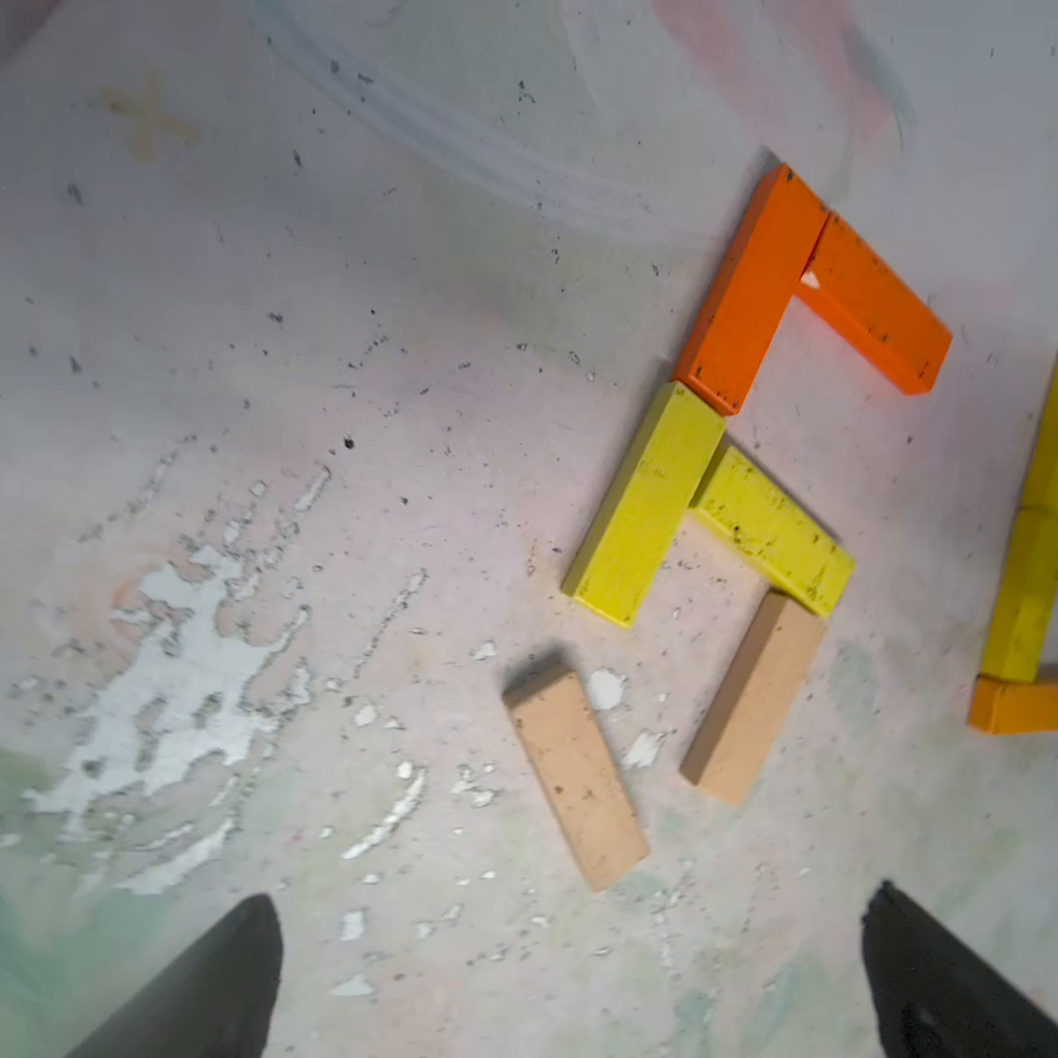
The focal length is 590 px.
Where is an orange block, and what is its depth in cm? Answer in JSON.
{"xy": [786, 214], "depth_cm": 23.7}
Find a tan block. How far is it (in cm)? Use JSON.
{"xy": [744, 718], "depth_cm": 26.6}
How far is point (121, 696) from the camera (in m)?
0.18
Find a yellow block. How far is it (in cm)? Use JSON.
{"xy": [674, 446], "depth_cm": 23.3}
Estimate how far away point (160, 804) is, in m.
0.19
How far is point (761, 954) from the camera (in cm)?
31.1
